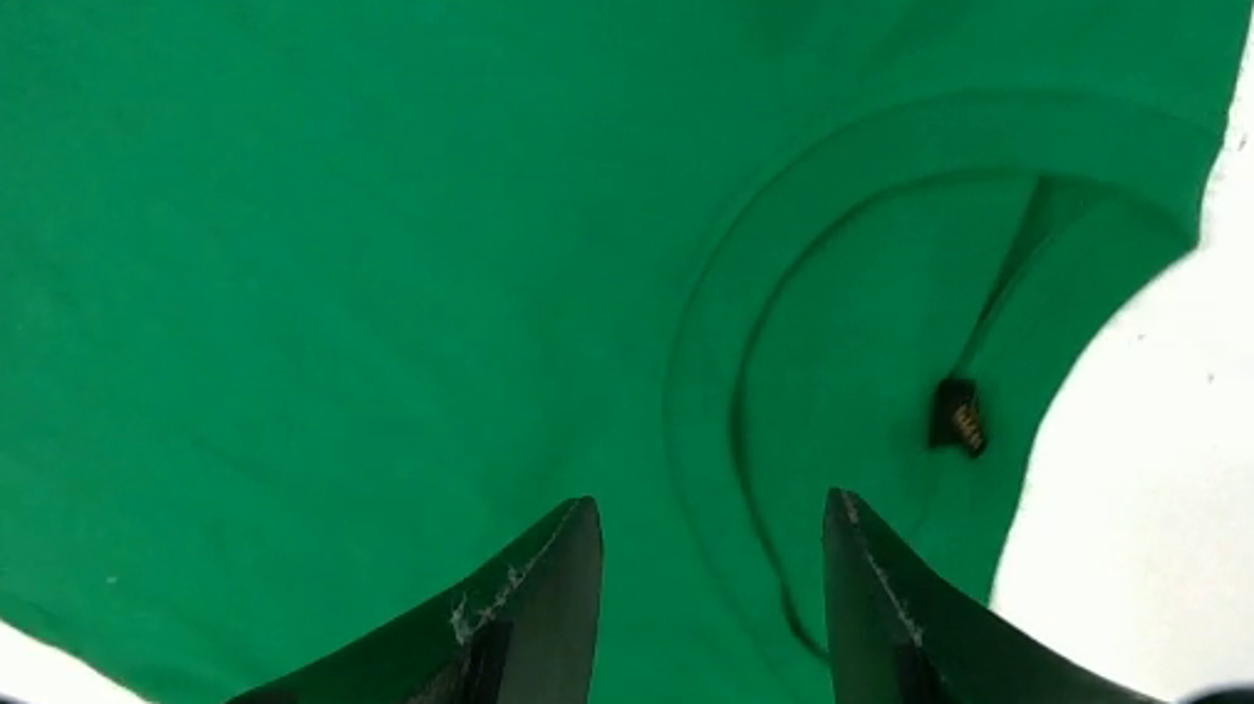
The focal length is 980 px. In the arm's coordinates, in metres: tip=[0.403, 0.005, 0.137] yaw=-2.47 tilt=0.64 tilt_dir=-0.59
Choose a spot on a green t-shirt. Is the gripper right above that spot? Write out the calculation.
Green t-shirt: at (447, 162)
Spot straight below the gripper: (819, 350)
Offset right in the picture ≈ -0.100 m
Offset up in the picture ≈ 0.048 m
Picture right, in the arm's axes = (cos(yaw), sin(yaw)) = (cos(-2.47), sin(-2.47)) = (-0.783, -0.622)
Picture up, in the arm's axes = (-sin(yaw), cos(yaw)) = (0.622, -0.783)
Move = offset right · picture right + offset up · picture up = -0.100 · (-0.783, -0.622) + 0.048 · (0.622, -0.783) = (0.108, 0.025) m
Goal = tip + move = (0.403, 0.005) + (0.108, 0.025) = (0.511, 0.030) m
Length of the move = √(0.108² + 0.025²) = 0.111 m
Lined up (within 0.02 m)? 0.111 ≥ 0.02, so no
